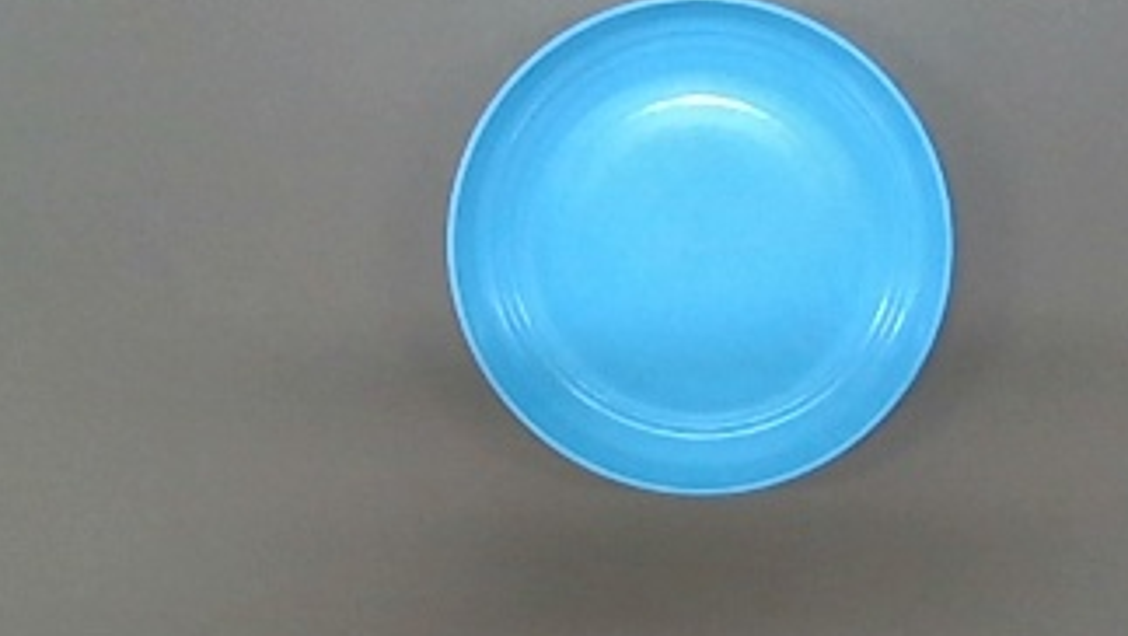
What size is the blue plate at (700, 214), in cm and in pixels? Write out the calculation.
True size ~ 19.7 cm
Edges: (476, 131), (923, 355)
Apparent size = sqrt((923 - 476)**2 + (355 - 131)**2) = 500 px
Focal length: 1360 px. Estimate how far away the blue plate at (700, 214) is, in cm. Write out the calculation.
Depth = focal length * true size / apparent size = 1360 * 19.7 / 500 = 53.6 cm
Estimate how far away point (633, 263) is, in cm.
55.2
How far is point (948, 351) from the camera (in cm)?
55.5
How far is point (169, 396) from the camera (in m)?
0.583
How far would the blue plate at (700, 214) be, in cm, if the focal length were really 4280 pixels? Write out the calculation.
Depth = focal length * true size / apparent size = 4280 * 19.7 / 500 = 168.6 cm
